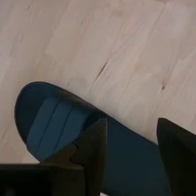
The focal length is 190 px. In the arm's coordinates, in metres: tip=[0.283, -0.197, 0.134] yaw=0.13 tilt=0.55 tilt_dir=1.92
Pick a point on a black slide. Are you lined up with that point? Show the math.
Black slide: pixel (57, 121)
Where the gripper would land: (132, 128)
Gap right in the image ≈ -0.082 m
Gap up in the image ≈ 0.008 m
Image right, in the arm's axes = (cos(yaw), sin(yaw)) = (cos(0.13), sin(0.13)) = (0.992, 0.130)
Image up, in the arm's axes = (-sin(yaw), cos(yaw)) = (-0.130, 0.992)
Move = gap right × image right + gap up × image up = -0.082 × (0.992, 0.130) + 0.008 × (-0.130, 0.992) = (-0.082, -0.003) m
Target = tip + move = (0.283, -0.197) + (-0.082, -0.003) = (0.201, -0.200) m
Length of the move = √((-0.082)² + (-0.003)²) = 0.082 m
Lined up (within 0.02 m)? 0.082 ≥ 0.02, so no
